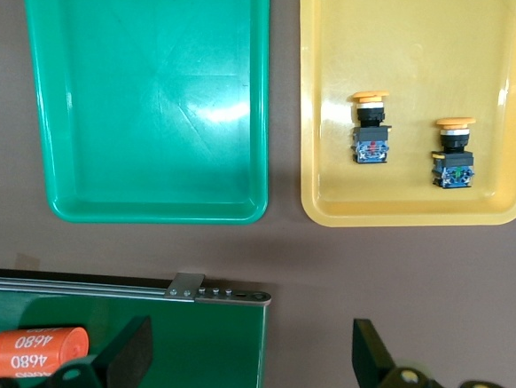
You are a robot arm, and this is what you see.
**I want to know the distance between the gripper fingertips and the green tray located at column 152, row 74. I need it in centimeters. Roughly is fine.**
33 cm.

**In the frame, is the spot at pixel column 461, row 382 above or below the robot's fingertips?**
Below.

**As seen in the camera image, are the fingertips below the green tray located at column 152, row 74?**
Yes.

